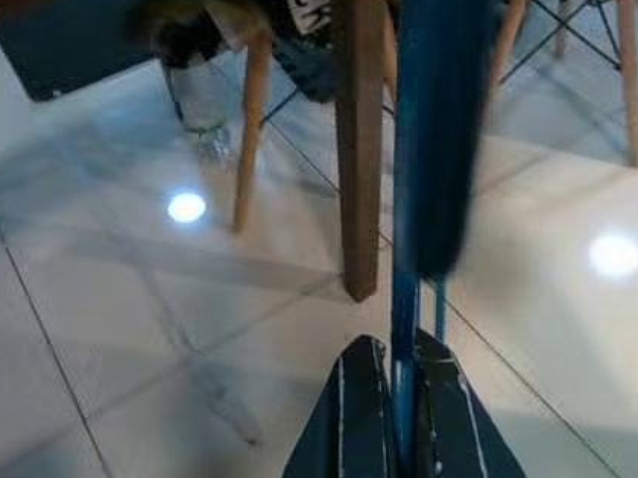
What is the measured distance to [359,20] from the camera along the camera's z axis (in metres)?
0.671

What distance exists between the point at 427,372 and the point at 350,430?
0.047 ft

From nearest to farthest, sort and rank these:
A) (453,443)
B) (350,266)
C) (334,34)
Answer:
(453,443) < (334,34) < (350,266)

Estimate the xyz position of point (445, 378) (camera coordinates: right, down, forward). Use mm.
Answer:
(18, 20, 85)

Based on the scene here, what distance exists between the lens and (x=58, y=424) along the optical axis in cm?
99.9

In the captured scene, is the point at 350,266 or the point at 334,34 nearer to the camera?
the point at 334,34

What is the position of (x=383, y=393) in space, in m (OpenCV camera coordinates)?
(0.009, 0.021, 0.084)

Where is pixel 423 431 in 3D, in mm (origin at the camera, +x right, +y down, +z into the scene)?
(14, 25, 79)

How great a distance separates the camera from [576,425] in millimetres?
916

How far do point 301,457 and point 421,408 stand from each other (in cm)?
1.7

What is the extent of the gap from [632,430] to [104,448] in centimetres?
81.8

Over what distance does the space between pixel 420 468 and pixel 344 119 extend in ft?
2.424

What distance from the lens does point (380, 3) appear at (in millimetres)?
670

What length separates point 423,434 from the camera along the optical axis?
0.256ft

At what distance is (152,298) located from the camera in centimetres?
116.2

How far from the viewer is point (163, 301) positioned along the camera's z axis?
1.154 metres

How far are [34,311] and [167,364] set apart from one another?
0.297 m

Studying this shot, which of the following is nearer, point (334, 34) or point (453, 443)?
point (453, 443)

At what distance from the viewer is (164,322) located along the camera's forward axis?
112.1 cm

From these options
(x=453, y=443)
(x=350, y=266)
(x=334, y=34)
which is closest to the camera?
(x=453, y=443)

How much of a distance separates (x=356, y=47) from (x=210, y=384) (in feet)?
1.979

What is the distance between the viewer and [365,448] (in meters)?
0.076
